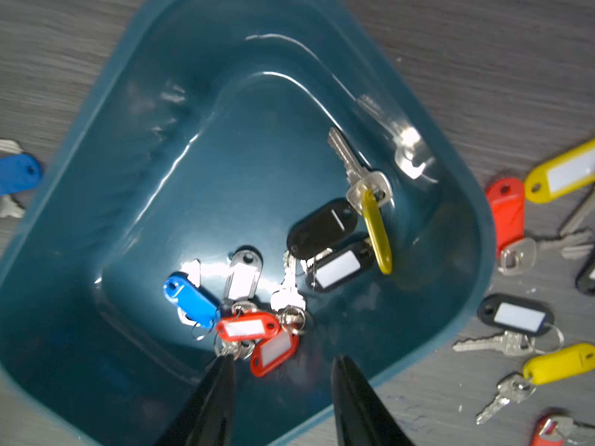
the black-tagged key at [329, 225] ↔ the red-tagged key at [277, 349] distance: 9.5cm
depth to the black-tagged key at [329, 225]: 16.1cm
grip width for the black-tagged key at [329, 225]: 2.4cm
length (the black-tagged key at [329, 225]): 4.9cm
